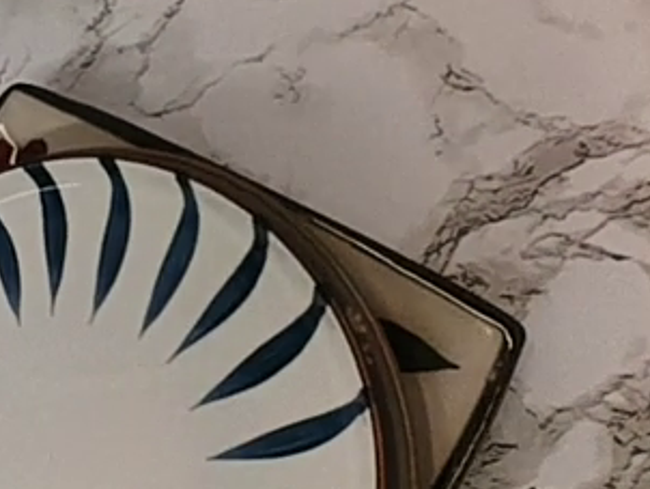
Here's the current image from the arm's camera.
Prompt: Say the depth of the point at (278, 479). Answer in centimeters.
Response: 18.8

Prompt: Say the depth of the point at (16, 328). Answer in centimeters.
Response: 21.9

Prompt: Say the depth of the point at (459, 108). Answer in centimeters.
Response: 24.9

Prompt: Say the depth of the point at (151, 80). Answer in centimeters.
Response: 27.7

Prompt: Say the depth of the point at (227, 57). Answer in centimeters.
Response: 27.3

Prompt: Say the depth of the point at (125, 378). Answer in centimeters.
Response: 20.8

